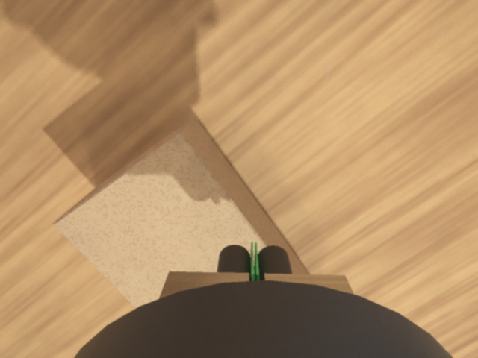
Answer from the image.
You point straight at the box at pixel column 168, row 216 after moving 1.4 inches left and 0.2 inches up.
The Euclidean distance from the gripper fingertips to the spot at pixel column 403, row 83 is 4.8 inches.
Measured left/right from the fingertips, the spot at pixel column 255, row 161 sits 0.1 inches right.
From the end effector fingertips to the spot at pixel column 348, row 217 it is 3.8 inches.
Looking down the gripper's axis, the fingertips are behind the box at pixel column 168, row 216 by 1.0 inches.
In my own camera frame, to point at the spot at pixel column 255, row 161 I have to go up.
